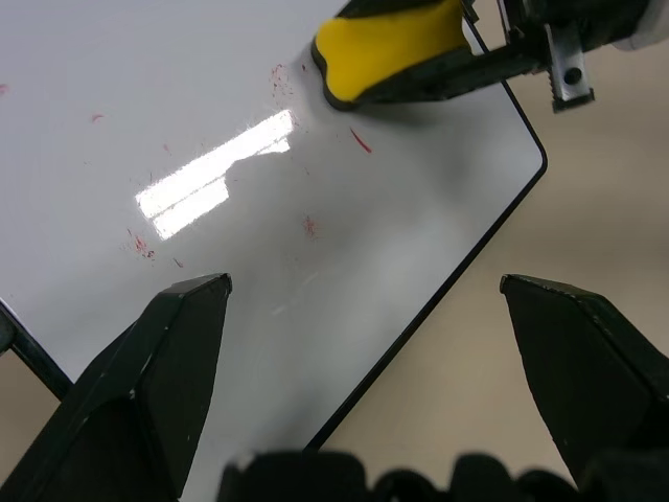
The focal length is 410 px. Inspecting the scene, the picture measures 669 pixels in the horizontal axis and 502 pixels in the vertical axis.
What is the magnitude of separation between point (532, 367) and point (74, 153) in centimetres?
14.2

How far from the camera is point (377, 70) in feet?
0.558

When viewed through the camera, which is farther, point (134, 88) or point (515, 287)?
point (134, 88)

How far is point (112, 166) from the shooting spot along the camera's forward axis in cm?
13.3

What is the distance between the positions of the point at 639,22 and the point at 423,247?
122 millimetres

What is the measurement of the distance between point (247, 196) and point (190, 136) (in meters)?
0.029

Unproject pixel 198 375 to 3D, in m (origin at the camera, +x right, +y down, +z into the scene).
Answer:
(-0.026, 0.023, 0.078)

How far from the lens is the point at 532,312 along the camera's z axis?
92mm

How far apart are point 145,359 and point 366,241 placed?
135mm

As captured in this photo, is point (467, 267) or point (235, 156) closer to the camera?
point (235, 156)

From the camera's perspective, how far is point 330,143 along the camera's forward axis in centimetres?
18.6

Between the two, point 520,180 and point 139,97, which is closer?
point 139,97

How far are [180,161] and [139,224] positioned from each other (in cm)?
2.7

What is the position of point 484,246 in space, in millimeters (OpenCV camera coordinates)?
(84, -4, 232)

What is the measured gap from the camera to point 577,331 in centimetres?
7.4

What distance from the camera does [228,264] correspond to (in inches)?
5.95

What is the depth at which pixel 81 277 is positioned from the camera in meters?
0.122

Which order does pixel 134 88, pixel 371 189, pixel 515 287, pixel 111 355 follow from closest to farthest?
pixel 111 355
pixel 515 287
pixel 134 88
pixel 371 189

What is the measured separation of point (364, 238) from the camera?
0.188 meters

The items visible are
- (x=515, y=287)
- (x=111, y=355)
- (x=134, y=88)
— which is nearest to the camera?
(x=111, y=355)

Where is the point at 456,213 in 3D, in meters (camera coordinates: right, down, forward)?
(0.065, -0.021, 0.223)

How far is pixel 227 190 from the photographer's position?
15.6 centimetres
